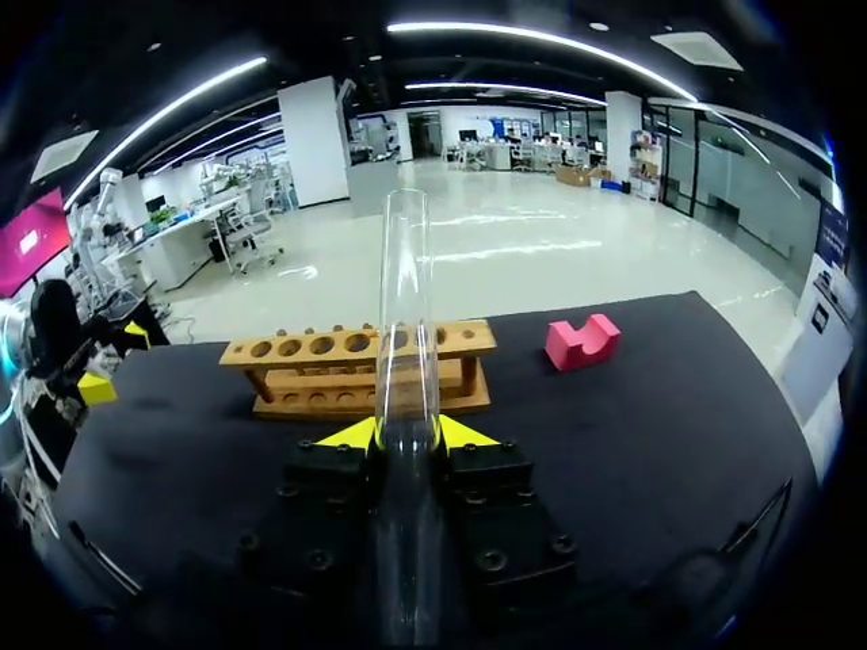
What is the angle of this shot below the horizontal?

37 degrees

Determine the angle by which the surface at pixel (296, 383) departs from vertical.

85 degrees

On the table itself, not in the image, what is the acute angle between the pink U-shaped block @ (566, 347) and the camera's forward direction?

83 degrees

